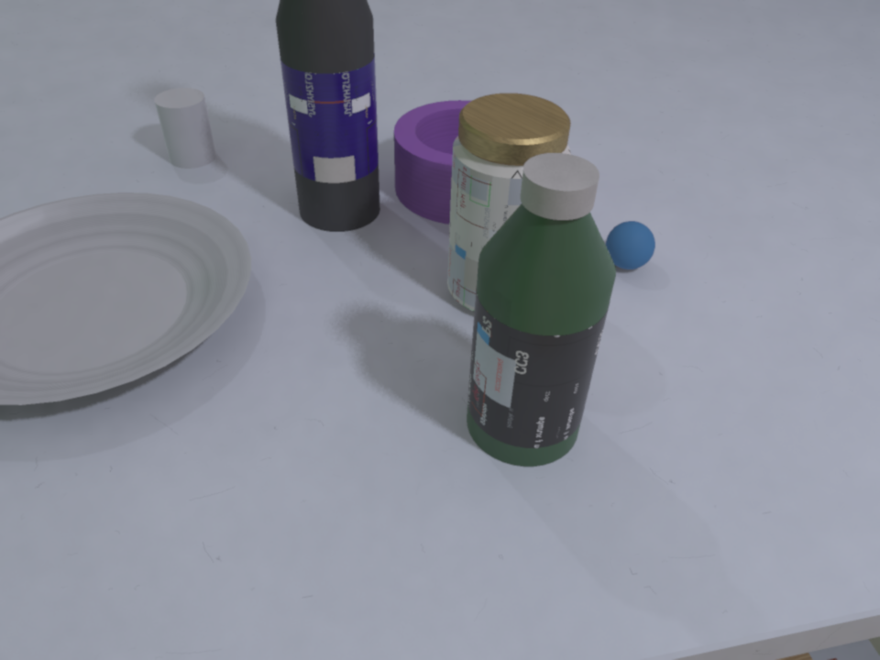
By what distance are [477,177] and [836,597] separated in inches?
10.22

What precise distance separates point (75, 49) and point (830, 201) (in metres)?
0.74

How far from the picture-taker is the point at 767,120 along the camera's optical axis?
664mm

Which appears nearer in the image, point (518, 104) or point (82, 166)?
point (518, 104)

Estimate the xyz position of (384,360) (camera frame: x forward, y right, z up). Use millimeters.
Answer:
(413, -32, -18)

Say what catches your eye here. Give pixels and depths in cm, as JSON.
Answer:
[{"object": "bottle", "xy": [539, 316], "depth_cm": 29.3}, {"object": "plate", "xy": [110, 291], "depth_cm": 44.8}]

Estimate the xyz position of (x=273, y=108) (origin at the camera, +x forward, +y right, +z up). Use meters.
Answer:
(0.656, -0.153, 0.204)

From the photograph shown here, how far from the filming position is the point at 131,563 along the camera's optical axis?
314mm

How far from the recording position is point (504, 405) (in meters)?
0.33

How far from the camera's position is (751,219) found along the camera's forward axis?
1.758 ft

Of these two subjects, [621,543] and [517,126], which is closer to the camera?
[621,543]

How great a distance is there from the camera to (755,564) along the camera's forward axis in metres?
0.32

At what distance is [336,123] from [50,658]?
1.070 feet

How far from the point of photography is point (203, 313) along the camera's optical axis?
0.42m

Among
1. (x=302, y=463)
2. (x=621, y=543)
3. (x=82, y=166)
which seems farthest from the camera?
(x=82, y=166)

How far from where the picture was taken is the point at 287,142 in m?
0.61

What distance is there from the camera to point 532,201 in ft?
0.92

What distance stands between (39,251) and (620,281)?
0.38 m
